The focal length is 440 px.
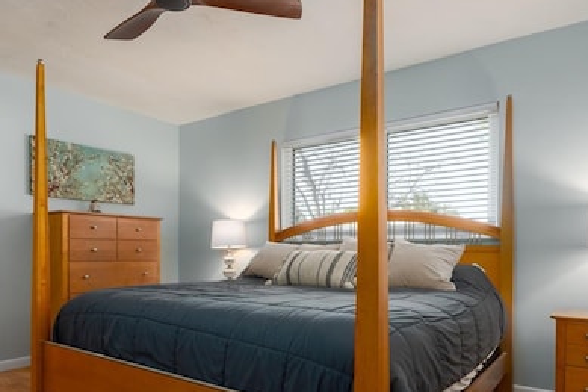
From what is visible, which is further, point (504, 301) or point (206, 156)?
point (206, 156)

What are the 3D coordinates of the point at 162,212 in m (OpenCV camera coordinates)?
(-1.47, 0.20, 4.83)

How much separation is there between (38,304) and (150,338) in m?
0.90

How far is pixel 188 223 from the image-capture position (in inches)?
193

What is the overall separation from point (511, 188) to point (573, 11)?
1086mm

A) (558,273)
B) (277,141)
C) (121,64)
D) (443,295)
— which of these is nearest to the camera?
(443,295)

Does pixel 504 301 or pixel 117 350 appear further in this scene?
pixel 504 301

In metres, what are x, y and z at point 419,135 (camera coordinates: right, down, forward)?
(0.97, -0.46, 3.52)

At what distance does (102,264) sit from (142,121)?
1.76m

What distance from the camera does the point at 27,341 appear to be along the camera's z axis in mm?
3573

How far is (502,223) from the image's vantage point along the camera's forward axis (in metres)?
3.00

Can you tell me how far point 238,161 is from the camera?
14.9 feet

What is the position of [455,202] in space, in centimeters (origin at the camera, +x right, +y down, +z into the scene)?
(119, 6, 331)

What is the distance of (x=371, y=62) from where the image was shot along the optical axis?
1217mm

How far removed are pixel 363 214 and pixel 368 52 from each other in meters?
0.43

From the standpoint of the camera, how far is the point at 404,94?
3.56 meters

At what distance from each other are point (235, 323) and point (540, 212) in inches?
89.8

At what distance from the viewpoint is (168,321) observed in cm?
178

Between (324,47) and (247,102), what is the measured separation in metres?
1.35

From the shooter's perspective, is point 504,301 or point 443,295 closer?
point 443,295

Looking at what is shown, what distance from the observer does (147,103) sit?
4383 millimetres

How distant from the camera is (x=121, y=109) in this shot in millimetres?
4526

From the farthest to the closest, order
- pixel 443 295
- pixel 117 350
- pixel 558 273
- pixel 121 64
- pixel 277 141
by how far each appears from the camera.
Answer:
pixel 277 141, pixel 121 64, pixel 558 273, pixel 443 295, pixel 117 350
